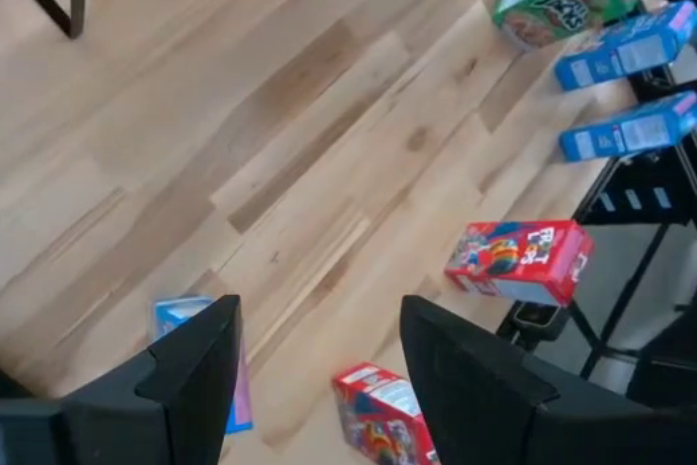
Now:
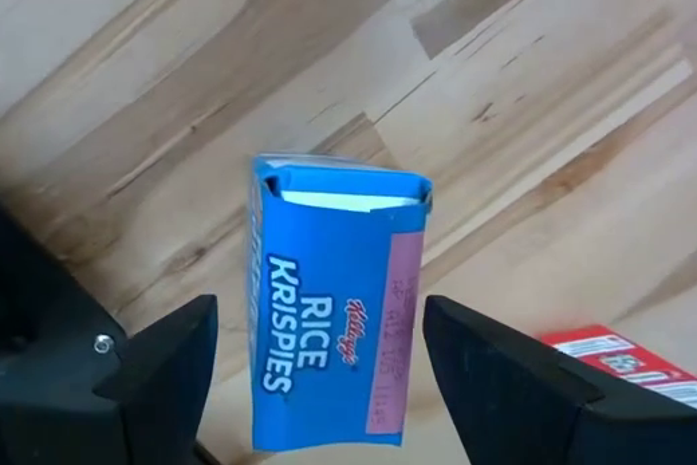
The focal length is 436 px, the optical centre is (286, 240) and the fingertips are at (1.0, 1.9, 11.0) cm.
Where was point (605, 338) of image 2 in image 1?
[367, 369]
